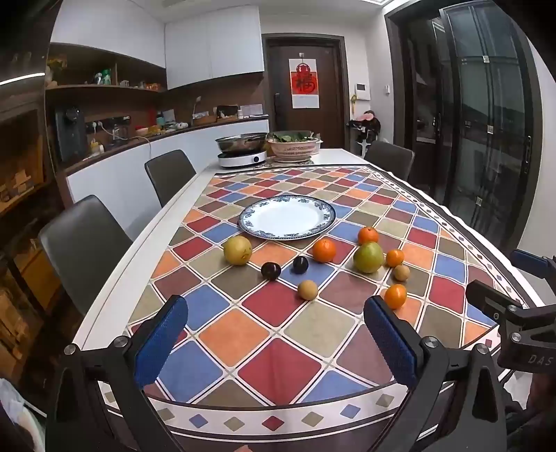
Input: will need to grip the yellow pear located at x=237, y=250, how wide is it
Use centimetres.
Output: 4.7
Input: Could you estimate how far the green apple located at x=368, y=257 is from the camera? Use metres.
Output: 0.292
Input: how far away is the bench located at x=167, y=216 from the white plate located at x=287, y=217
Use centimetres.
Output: 35.3
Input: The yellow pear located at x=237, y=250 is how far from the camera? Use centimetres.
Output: 33.6
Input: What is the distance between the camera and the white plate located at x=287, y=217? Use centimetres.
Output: 48.8
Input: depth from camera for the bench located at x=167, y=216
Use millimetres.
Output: 568
